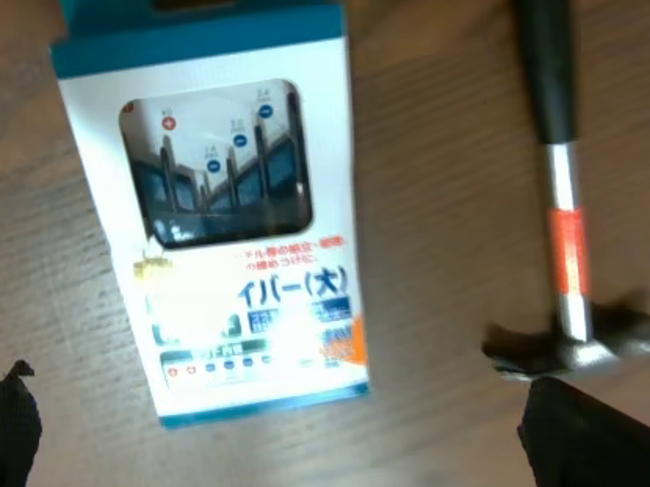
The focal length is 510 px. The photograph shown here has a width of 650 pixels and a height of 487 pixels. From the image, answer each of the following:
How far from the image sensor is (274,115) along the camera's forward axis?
0.139 metres

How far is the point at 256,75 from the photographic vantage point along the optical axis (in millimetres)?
133

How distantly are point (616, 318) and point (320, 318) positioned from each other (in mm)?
131

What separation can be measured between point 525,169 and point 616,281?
2.60 inches

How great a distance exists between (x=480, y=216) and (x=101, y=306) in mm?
140

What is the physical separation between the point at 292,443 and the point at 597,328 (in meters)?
0.134

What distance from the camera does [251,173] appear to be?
0.145 m

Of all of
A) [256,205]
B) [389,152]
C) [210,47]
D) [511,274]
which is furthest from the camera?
[511,274]

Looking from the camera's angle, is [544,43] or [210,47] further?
[544,43]

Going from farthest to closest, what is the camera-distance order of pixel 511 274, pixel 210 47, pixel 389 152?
pixel 511 274 > pixel 389 152 > pixel 210 47

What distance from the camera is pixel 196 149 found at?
0.457ft

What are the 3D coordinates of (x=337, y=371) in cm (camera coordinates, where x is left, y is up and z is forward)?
(-0.4, -4.4, 17.7)

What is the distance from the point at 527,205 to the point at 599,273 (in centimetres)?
4.6

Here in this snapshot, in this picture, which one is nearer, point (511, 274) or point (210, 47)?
point (210, 47)

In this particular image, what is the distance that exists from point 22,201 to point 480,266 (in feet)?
0.536

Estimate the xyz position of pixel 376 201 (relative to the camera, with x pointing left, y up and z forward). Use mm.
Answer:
(-17, 15, 179)

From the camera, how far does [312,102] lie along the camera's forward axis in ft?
0.454

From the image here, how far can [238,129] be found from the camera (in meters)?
0.139

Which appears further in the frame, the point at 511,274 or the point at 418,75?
the point at 511,274

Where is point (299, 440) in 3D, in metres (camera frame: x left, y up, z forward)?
(0.011, -0.085, 0.219)

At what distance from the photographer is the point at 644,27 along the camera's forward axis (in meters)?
0.170

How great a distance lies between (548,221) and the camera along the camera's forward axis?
0.188m

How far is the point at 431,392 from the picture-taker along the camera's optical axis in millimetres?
220
